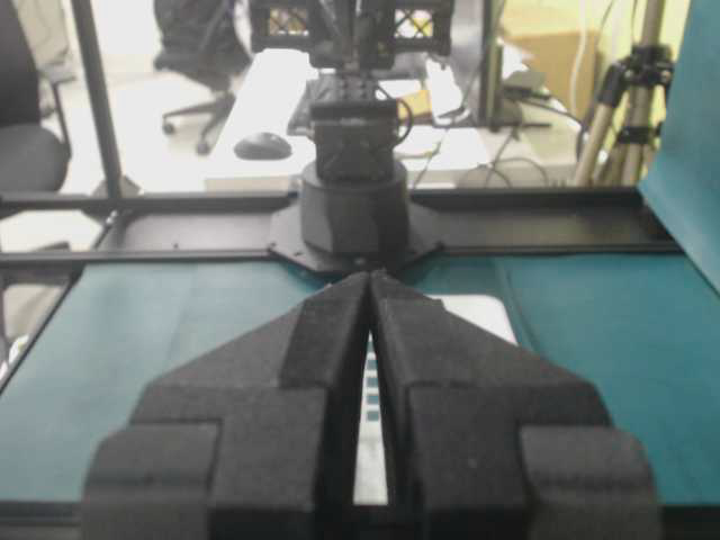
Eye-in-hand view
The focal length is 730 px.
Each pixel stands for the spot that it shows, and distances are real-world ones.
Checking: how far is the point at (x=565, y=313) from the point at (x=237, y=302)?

32.0 cm

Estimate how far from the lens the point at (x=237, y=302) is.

71.8 cm

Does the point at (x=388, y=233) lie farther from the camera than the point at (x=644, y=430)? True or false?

true

